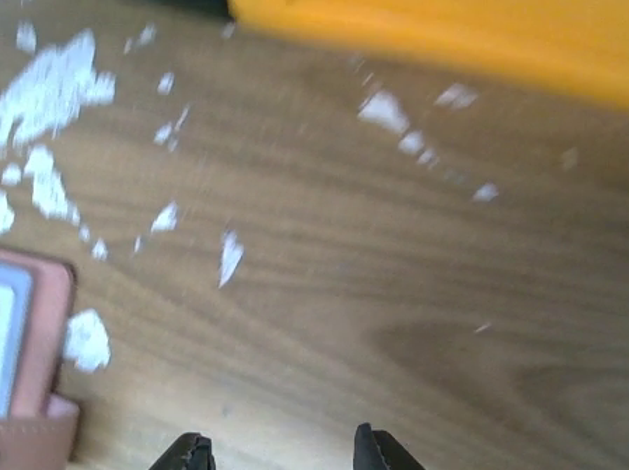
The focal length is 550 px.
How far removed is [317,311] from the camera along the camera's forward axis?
0.150m

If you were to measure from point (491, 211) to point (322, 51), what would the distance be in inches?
2.56

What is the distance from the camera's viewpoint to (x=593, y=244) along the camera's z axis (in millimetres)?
136

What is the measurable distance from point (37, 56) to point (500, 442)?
187 millimetres

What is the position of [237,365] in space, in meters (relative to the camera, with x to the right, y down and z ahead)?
(-0.022, 0.038, 0.154)

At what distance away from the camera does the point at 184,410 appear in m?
0.156

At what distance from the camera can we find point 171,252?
163 millimetres

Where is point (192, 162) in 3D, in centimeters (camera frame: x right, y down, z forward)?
(-3.7, -2.2, 16.5)

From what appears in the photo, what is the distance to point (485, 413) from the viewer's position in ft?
0.449

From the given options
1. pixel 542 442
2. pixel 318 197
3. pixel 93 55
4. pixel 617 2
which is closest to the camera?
pixel 617 2

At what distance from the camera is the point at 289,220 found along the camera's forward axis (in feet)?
0.511

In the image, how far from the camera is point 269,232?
0.514 ft

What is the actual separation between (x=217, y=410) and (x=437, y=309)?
0.224 feet

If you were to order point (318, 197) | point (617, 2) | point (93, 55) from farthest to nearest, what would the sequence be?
1. point (93, 55)
2. point (318, 197)
3. point (617, 2)

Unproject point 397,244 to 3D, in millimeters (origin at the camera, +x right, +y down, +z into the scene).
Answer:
(22, 3, 148)

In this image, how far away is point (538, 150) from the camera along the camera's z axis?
142mm

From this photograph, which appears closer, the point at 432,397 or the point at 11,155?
the point at 432,397

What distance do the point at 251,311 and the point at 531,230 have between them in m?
0.077

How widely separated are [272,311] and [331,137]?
51mm

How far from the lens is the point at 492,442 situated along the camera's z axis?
13.6cm

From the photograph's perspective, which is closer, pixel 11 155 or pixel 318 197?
pixel 318 197

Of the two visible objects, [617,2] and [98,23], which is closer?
[617,2]
